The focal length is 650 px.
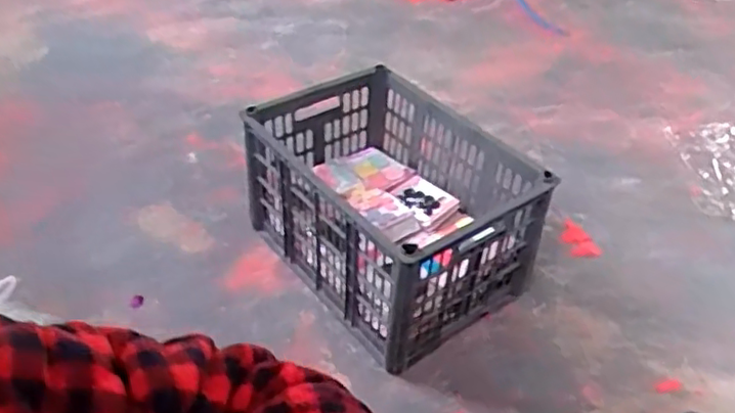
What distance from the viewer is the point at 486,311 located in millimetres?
1204

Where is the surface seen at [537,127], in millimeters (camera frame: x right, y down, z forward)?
(421, -196, 1613)

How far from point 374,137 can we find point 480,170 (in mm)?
294

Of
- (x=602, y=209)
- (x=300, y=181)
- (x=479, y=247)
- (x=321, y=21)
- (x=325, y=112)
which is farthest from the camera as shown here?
(x=321, y=21)

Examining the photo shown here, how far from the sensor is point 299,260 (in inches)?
51.27

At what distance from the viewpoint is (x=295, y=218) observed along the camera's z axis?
1.24 m

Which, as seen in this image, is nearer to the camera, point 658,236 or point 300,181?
point 300,181

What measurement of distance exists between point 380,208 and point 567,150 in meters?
0.59

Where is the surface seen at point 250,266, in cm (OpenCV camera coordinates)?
(-24.2, 12.3, 134.5)

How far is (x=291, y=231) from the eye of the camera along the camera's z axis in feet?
4.16

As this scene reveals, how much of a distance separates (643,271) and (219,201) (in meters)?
0.91

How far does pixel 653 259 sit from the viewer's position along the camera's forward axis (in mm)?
1318

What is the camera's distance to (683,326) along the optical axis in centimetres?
118.9

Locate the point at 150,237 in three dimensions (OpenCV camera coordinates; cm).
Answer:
(-46.8, 6.8, 141.2)

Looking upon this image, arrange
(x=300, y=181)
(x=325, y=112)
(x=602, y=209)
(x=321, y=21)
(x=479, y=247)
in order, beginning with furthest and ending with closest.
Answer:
(x=321, y=21) → (x=602, y=209) → (x=325, y=112) → (x=300, y=181) → (x=479, y=247)

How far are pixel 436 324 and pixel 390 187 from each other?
327 mm

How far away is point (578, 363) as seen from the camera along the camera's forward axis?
1.15 metres

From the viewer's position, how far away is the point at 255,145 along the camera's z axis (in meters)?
1.23

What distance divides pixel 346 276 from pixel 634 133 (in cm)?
91.5

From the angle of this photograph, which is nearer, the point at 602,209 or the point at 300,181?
the point at 300,181

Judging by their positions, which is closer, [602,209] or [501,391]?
[501,391]

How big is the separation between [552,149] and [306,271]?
70.9 centimetres

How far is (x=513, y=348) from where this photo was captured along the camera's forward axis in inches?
45.86
